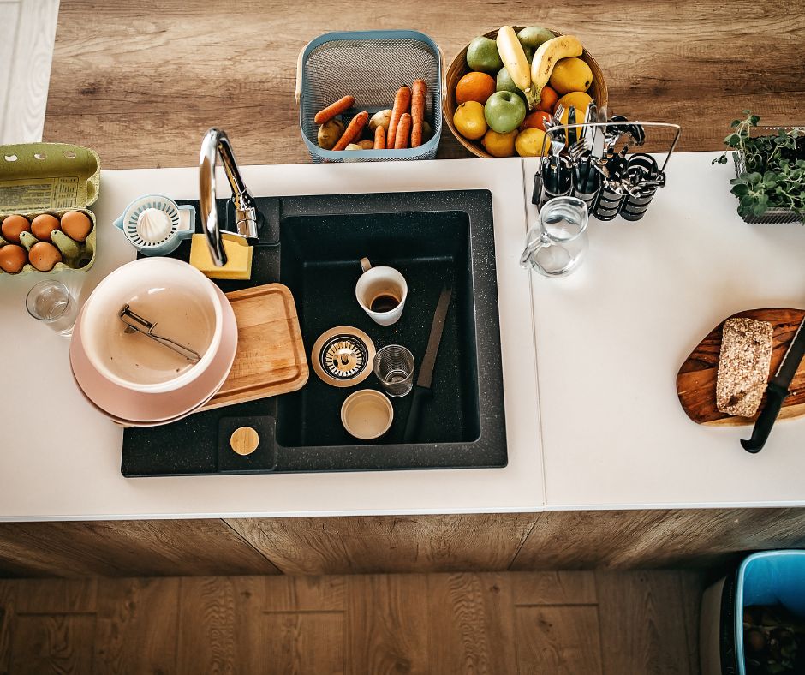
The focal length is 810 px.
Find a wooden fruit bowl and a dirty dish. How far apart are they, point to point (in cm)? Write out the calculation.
Wooden fruit bowl: pixel (464, 68), depth ≈ 158.6 cm
Dirty dish: pixel (161, 401), depth ≈ 111.5 cm
Gap across the image ≈ 76.7 cm
Depth gap = 158.6 − 111.5 = 47.1 cm
Total distance = √(gap across the image² + depth gap²) = √(76.7² + 47.1²) = 90.0 cm
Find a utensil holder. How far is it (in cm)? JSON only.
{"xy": [602, 193], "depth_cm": 123.9}
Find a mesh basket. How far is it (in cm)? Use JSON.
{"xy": [366, 84], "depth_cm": 166.2}
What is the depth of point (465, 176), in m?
1.334
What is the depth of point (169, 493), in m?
1.179
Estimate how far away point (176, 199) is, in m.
1.327
